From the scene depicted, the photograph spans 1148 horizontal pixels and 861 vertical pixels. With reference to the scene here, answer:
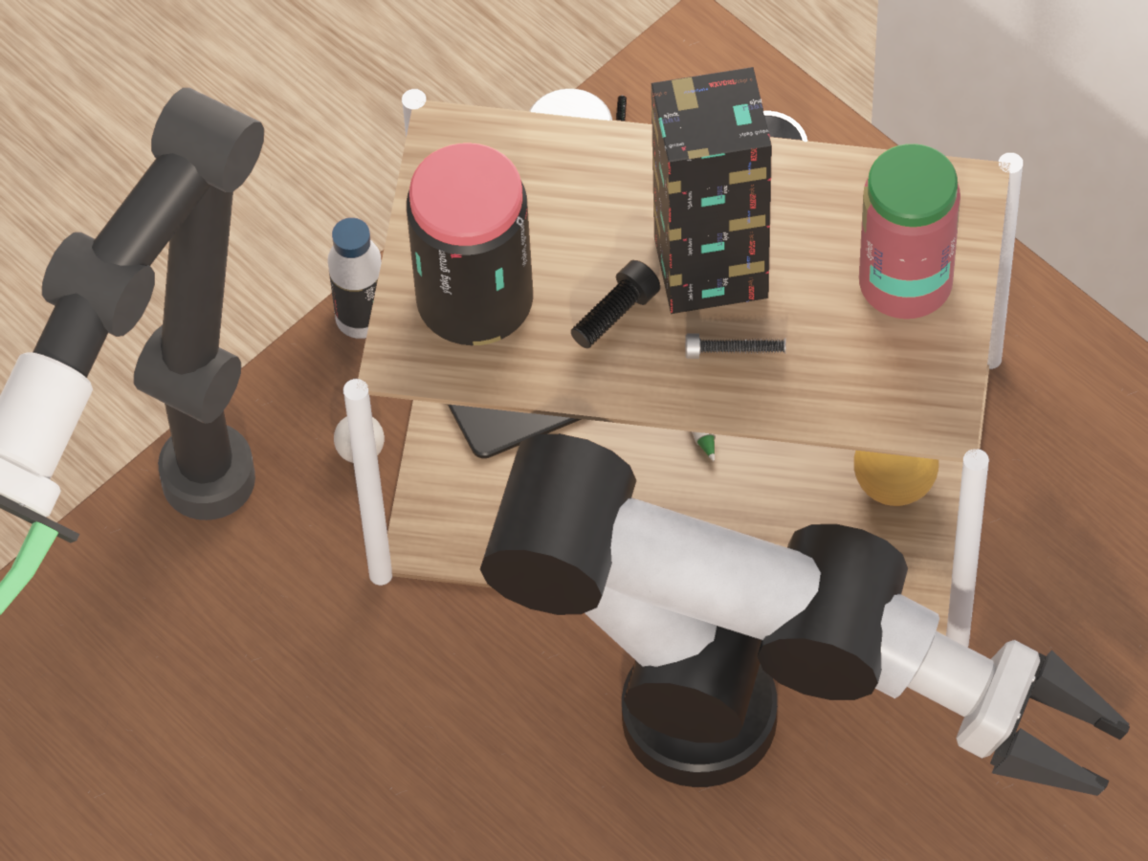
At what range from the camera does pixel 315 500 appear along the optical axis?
3.518 m

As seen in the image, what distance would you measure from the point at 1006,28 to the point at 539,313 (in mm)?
835

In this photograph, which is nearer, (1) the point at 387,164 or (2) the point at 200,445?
(2) the point at 200,445

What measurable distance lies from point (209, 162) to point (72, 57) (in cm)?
136.7

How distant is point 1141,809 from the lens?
132.41 inches

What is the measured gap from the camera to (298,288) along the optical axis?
4375 mm

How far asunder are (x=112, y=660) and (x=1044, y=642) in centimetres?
72.2

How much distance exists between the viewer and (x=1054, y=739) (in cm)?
339.5

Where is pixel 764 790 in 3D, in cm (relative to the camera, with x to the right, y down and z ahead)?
(14.5, 27.4, 338.0)

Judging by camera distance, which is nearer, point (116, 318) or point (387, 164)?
point (116, 318)

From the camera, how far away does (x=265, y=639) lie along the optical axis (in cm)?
345.6

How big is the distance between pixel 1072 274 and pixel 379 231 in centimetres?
70.7

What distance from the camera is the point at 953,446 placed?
320.1 cm

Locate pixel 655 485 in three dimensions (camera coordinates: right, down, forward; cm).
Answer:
(6.5, 4.3, 351.0)

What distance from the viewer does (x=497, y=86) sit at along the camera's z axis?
14.732 feet

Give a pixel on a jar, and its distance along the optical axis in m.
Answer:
(470, 244), 3.136 m

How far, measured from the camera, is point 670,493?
11.503 feet

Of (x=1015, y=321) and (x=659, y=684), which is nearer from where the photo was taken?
(x=659, y=684)
